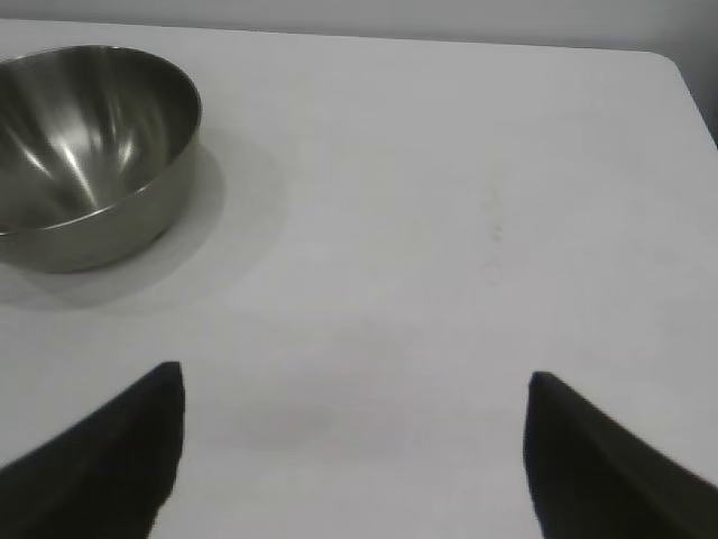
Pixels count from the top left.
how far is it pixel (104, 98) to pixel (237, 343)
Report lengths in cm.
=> 25.8
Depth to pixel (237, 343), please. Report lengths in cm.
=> 38.7
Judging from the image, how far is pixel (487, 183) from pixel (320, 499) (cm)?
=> 29.3
